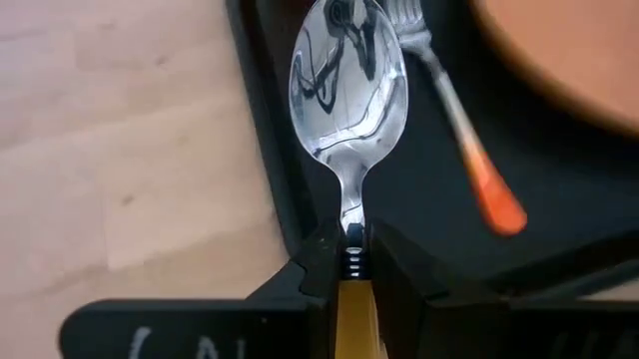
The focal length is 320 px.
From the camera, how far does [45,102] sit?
0.22m

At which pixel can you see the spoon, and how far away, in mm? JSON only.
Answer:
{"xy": [347, 95], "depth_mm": 122}

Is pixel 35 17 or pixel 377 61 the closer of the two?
pixel 377 61

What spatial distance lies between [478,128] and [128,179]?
23.0cm

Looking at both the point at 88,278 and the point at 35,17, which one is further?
the point at 35,17

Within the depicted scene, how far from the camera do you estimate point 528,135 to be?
218mm

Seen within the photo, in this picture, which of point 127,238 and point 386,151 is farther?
point 127,238

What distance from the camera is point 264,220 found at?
192mm

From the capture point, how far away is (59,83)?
0.22 meters

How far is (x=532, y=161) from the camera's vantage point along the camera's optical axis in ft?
0.69

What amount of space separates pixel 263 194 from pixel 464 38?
0.20 metres

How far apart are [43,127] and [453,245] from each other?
0.892 ft

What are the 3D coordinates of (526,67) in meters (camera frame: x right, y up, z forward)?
(0.134, 0.076, 0.210)

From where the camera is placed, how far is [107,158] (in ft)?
0.67

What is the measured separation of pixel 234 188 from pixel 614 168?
0.813 feet

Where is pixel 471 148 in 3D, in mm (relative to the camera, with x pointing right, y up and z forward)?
(98, 23, 212)

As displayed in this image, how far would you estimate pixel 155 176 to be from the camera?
200 mm

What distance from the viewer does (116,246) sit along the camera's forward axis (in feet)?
0.60
